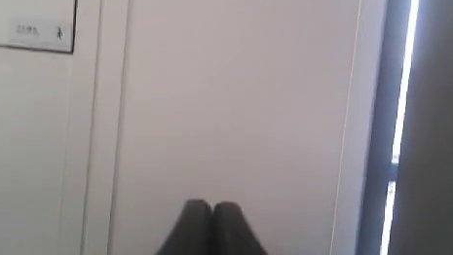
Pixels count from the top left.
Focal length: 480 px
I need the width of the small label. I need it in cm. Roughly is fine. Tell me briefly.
6 cm wide.
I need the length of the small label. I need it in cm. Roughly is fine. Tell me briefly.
Best guess, 14 cm.
